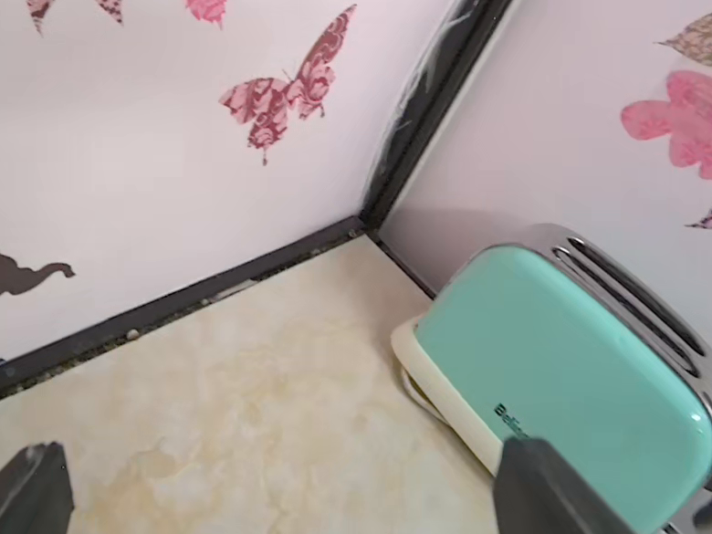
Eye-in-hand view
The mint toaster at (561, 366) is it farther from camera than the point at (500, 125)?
Nope.

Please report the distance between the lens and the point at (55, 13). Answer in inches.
It's 13.6 in away.

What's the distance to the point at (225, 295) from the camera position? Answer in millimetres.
694 mm.

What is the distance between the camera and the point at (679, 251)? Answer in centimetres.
It's 74.6 cm away.

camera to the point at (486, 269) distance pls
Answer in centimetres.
Its depth is about 64.8 cm.

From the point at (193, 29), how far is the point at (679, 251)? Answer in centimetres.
Around 58.5 cm.

